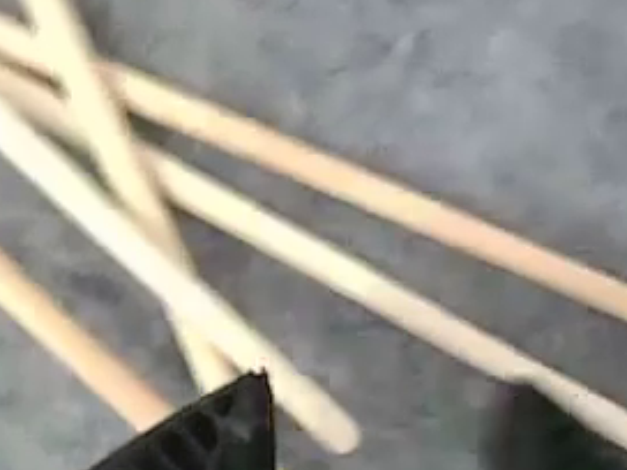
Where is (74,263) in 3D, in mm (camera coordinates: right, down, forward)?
(-36, 4, 161)

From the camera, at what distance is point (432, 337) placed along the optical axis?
0.546 feet

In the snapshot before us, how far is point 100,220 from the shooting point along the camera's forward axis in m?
0.15

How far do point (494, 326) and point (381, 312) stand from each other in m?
0.02

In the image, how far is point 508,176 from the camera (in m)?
0.17

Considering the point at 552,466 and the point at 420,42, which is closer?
the point at 552,466

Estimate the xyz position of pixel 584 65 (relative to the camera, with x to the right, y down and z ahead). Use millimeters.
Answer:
(44, -28, 169)

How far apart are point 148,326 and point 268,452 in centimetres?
4.6

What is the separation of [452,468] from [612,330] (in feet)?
0.12

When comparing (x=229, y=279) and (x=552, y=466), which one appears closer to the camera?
(x=552, y=466)

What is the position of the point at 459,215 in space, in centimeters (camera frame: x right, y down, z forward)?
(2.3, -0.3, 16.5)

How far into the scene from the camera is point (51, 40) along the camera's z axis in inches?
5.95

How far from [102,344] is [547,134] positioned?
79mm

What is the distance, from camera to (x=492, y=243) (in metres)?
0.17

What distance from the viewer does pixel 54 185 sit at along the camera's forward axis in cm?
14.8

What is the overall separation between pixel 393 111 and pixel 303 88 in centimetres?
1.5

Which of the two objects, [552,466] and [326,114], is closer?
[552,466]

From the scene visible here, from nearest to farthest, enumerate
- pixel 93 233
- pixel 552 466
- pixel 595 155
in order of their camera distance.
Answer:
1. pixel 552 466
2. pixel 93 233
3. pixel 595 155

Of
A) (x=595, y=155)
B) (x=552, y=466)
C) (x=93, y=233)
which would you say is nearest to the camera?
(x=552, y=466)

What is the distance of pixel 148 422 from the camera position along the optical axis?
0.16 meters

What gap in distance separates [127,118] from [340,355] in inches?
1.97

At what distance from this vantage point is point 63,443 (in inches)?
6.39

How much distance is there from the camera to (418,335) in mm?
167
